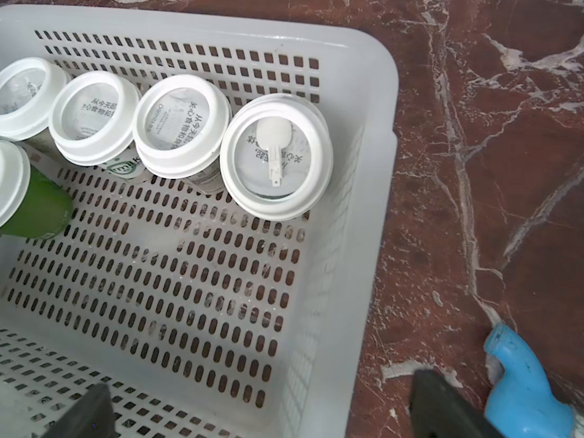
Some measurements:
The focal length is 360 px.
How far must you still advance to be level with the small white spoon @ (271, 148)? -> 0.153 metres
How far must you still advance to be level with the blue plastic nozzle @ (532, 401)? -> 0.067 metres
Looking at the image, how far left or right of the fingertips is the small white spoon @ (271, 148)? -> 0.004 metres to the right
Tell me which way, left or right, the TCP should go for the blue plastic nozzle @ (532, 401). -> right
